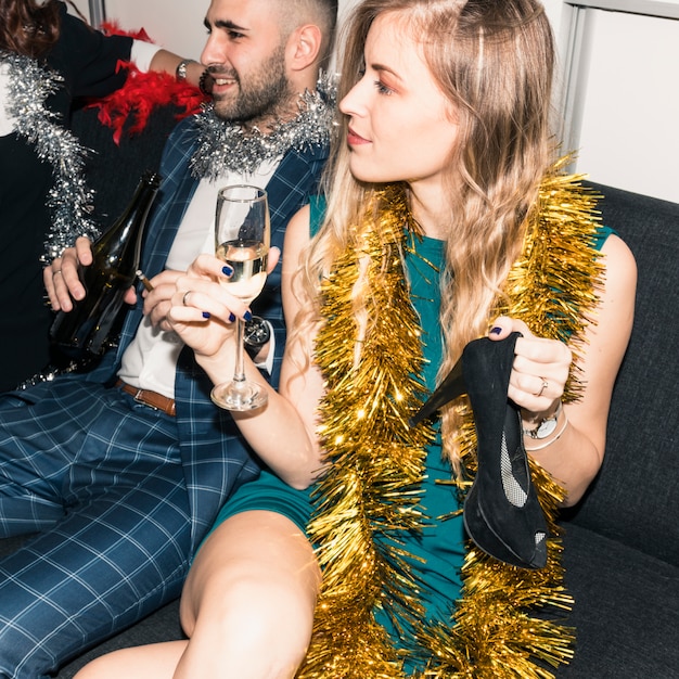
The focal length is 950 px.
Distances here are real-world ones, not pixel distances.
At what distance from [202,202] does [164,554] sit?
2.31 feet

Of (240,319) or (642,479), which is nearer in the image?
(240,319)

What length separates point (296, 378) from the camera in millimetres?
1474

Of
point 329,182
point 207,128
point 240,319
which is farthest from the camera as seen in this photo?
point 207,128

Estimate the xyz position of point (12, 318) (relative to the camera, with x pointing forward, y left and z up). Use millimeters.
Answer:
(1931, 665, 43)

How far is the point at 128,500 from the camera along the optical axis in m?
1.57

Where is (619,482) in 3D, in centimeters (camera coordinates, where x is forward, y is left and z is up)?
(162, -48, -24)

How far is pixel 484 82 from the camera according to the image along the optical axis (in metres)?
1.30

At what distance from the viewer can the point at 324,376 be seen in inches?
57.7

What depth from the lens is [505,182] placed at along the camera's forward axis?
1387 millimetres

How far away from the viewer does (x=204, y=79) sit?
197 cm

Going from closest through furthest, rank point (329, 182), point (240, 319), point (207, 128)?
point (240, 319) < point (329, 182) < point (207, 128)

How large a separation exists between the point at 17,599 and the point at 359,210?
775 mm

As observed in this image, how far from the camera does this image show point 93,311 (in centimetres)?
183

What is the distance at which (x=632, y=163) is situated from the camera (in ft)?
6.12

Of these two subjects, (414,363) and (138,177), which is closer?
(414,363)

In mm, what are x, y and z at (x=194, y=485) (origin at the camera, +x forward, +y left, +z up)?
(1560, 238, -240)

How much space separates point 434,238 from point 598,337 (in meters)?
0.29

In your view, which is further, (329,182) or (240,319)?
(329,182)

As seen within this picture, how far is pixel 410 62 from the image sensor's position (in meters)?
1.30

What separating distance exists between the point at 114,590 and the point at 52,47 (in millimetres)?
1196

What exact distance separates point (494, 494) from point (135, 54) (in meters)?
1.54

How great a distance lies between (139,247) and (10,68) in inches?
18.1
